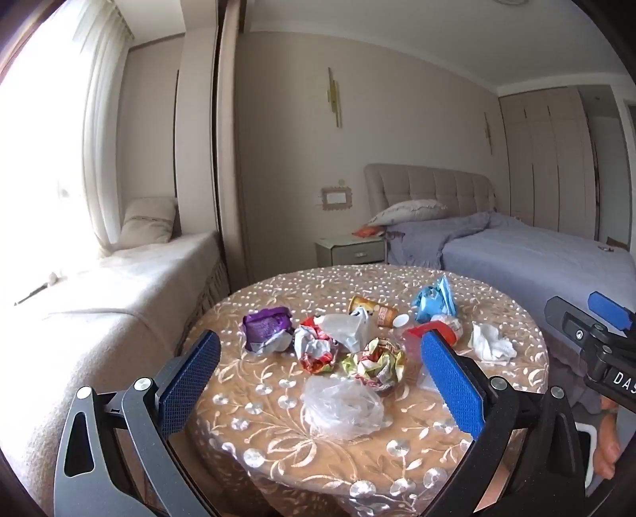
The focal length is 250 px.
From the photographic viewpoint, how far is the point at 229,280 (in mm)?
1325

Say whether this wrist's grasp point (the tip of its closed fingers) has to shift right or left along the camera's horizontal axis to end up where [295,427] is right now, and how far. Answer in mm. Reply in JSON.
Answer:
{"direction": "left", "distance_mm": 27}

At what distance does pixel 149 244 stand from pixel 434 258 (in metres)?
1.628

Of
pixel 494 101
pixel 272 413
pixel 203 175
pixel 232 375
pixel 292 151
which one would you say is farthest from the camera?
pixel 494 101

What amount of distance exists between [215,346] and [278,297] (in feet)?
1.741

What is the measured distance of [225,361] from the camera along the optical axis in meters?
0.370

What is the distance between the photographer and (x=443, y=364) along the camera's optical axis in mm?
84

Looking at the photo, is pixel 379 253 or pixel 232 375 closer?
pixel 232 375

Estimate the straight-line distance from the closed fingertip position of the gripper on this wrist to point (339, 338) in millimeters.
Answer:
219

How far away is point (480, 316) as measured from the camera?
0.431 metres

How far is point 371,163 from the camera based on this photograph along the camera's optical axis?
6.655 feet

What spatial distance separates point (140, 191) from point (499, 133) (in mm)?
4270

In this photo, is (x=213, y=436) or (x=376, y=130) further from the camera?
(x=376, y=130)

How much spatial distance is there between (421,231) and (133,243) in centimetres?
182.8

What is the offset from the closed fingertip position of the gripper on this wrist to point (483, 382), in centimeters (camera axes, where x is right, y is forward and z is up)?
(5.8, -6.6, -0.5)

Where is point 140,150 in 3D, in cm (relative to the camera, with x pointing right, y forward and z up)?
(-118.5, 116.9, 76.8)

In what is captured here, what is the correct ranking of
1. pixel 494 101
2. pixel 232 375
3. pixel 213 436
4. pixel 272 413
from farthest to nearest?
pixel 494 101 > pixel 232 375 > pixel 272 413 > pixel 213 436

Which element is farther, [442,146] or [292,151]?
[442,146]

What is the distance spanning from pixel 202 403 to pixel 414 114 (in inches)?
107.98

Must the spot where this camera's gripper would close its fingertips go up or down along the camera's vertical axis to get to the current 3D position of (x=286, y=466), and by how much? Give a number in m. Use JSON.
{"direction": "down", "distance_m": 0.165}

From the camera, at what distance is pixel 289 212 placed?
192.8 cm

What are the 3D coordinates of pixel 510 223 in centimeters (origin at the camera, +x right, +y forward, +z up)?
(202.4, 199.0, 46.0)

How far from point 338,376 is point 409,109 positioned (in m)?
2.598

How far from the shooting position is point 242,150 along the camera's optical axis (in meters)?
1.675

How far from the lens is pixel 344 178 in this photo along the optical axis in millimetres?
2000

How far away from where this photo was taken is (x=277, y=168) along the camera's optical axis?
5.933 feet

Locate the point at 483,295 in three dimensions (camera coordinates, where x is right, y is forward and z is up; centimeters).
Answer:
(41.7, 52.0, -7.4)
